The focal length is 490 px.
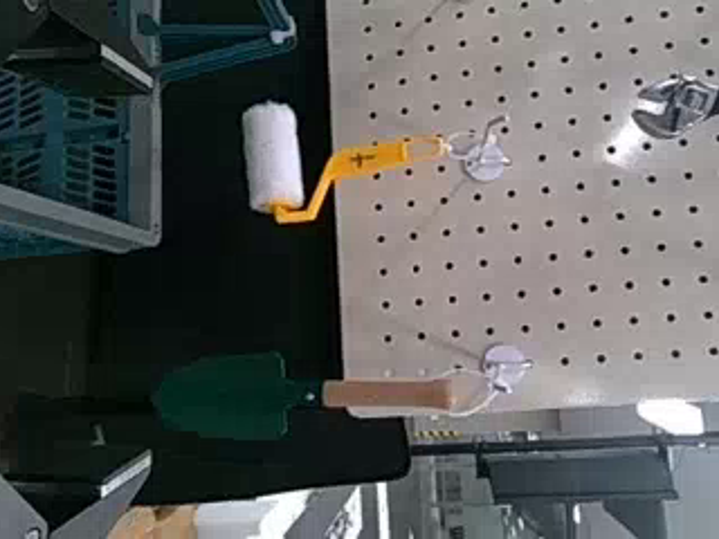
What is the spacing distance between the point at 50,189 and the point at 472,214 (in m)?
0.33

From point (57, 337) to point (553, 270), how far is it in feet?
1.48

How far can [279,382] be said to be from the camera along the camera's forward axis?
33.7cm

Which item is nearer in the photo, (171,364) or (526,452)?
(171,364)

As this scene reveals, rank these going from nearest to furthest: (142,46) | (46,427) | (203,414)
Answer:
(203,414), (142,46), (46,427)

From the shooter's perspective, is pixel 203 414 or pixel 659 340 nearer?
pixel 203 414

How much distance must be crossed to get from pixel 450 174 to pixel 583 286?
0.15 metres

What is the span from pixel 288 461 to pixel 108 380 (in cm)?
18.8

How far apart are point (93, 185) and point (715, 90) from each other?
1.449 ft

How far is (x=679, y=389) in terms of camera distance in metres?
0.37

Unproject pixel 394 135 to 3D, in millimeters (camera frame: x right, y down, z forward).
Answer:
(32, -121, 439)

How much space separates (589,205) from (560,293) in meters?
0.08

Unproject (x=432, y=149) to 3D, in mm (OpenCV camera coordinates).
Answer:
(57, -94, 375)

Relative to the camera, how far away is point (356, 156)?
390 millimetres

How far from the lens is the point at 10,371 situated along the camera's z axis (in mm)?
432

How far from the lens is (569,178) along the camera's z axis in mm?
403

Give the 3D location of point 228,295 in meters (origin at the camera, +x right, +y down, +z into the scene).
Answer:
(-0.121, 0.024, 0.459)

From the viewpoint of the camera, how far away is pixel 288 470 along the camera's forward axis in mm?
449

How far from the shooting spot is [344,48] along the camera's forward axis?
0.46 m

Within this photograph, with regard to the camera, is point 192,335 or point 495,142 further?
point 192,335

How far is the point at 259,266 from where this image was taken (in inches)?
18.08

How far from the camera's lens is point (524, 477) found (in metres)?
1.99

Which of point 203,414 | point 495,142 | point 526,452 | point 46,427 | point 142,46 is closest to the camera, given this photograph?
point 203,414
